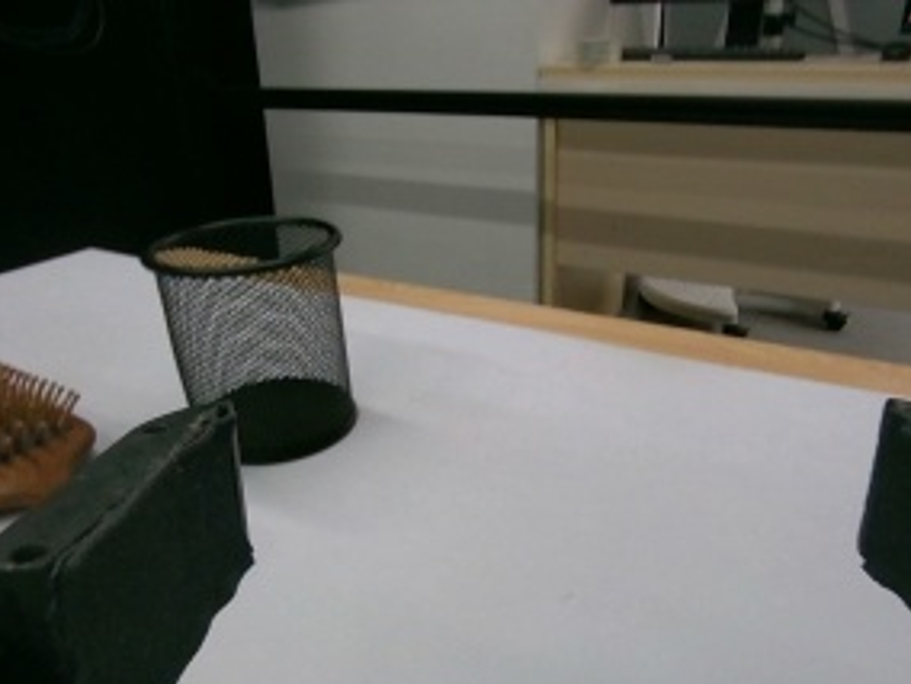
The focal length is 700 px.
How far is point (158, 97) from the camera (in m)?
1.27
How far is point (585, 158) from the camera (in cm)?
147.6
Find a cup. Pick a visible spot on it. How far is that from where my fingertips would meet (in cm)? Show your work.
Where the fingertips would meet: pixel (547, 425), depth ≈ 11.2 cm
Cup: pixel (245, 277), depth ≈ 29.2 cm
Forward = object depth - fingertip depth = 29.2 - 11.2 = 18.0 cm
Right of the fingertips ≈ -11.2 cm
Down from the fingertips ≈ -5.1 cm
Straight-line distance = sqrt(forward^2 + right^2 + down^2) = sqrt(18.0^2 + (-11.2)^2 + (-5.1)^2) = 21.8 cm
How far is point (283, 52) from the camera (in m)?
1.68
